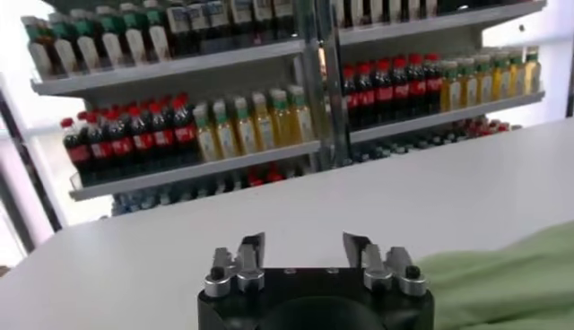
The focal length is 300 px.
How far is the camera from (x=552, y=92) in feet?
6.515

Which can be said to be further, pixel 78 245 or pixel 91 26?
pixel 91 26

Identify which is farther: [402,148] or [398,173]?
[402,148]

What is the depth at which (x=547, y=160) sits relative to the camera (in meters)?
0.475

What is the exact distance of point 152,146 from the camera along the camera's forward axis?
1031 mm

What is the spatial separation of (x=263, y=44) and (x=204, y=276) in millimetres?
899

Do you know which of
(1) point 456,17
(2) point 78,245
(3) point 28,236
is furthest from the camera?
(3) point 28,236

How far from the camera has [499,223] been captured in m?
0.342

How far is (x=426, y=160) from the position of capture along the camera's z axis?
55.9cm

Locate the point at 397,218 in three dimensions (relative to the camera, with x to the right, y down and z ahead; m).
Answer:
(0.145, 0.063, 0.386)

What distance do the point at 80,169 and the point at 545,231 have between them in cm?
121.2

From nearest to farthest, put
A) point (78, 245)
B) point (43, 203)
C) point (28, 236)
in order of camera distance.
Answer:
point (78, 245) → point (43, 203) → point (28, 236)

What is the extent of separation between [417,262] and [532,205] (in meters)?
0.195

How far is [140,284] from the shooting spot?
340 mm

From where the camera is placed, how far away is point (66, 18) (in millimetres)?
931

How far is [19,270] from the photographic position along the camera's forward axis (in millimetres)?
409

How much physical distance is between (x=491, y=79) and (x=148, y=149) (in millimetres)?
1350

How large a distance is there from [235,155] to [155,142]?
0.919 ft

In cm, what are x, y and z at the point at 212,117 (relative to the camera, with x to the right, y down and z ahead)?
(-27.8, -19.2, 109.7)

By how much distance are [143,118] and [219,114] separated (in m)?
0.256

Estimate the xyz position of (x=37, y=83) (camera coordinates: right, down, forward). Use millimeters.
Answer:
(-804, -276, 943)

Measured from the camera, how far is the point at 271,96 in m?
1.120

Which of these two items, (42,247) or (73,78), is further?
(73,78)
